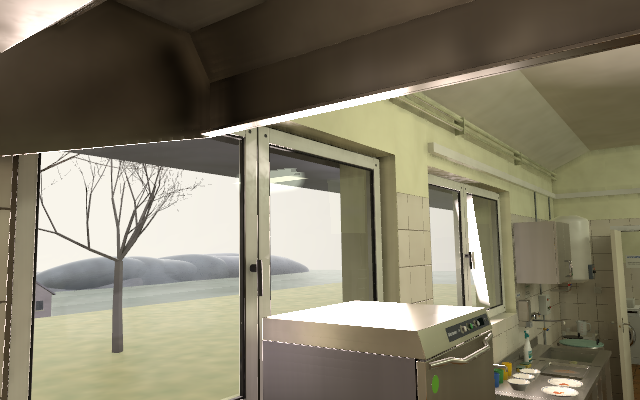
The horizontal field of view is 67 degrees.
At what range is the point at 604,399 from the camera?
4674 millimetres

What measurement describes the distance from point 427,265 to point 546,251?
1.992 metres

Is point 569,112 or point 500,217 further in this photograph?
point 500,217

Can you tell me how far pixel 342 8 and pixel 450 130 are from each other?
2.312m

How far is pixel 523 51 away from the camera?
3.177ft

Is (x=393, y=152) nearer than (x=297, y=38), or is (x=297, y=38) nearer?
(x=297, y=38)

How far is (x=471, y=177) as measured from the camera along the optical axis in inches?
142.94

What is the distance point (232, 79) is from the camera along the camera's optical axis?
1455mm

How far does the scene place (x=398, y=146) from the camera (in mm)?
2665

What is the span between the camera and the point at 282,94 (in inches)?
52.52

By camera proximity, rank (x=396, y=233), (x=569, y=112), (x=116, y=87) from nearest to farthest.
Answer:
(x=116, y=87), (x=396, y=233), (x=569, y=112)

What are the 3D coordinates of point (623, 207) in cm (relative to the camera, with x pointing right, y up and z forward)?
(354.9, -8.8, 569.3)

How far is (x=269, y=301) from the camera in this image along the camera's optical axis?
185.4cm

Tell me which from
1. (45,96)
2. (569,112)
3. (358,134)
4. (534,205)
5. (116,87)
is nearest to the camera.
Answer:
(45,96)

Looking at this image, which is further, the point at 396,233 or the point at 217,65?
the point at 396,233

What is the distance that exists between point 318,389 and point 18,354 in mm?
814

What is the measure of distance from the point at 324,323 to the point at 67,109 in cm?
91.8

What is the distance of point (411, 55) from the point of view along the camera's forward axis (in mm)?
1113

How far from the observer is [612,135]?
16.868ft

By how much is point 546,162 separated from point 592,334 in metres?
2.010

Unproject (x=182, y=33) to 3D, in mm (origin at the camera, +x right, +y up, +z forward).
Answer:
(-407, 493, 1441)

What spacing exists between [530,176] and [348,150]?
11.418 ft

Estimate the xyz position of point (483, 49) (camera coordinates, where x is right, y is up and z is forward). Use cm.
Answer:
(34.1, 31.4, 101.6)
